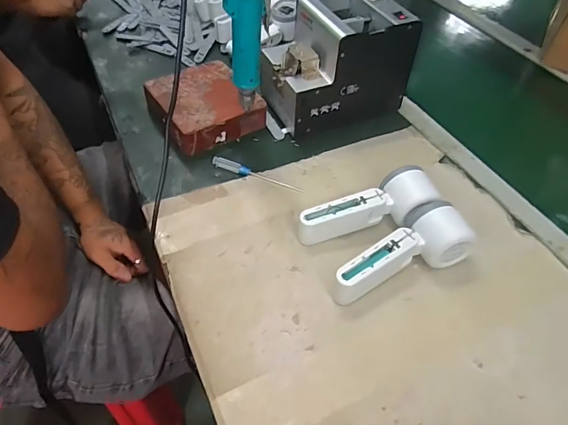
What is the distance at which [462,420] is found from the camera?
1.210ft

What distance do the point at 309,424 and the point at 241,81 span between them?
1.269 ft

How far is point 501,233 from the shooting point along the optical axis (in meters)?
0.503

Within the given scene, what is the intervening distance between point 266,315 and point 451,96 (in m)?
0.861

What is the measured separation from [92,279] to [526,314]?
550mm

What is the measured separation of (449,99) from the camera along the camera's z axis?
3.521 ft

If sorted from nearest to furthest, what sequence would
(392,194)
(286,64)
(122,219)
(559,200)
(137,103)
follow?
(392,194) → (286,64) → (137,103) → (122,219) → (559,200)

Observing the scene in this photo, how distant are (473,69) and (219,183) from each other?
0.753m

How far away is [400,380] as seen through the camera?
0.392m

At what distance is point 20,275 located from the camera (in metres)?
0.380

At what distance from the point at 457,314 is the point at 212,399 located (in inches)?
10.07

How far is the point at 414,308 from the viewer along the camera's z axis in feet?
1.462

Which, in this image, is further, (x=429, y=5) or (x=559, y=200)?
(x=429, y=5)

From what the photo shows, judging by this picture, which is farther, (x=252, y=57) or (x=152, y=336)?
(x=152, y=336)

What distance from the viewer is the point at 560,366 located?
0.410 m

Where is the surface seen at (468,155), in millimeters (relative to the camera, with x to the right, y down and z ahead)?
(257, -80, 604)

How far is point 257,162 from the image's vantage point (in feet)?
1.904

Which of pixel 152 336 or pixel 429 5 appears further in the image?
pixel 429 5

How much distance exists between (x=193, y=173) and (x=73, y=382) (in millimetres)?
324

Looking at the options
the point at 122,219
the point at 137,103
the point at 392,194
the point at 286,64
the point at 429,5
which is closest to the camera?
the point at 392,194

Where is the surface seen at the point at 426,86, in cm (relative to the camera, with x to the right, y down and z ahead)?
(36.3, -32.2, 110.4)

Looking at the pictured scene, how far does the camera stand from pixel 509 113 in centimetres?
97.1

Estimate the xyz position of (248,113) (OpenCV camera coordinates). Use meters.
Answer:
(-0.050, -0.138, 0.599)
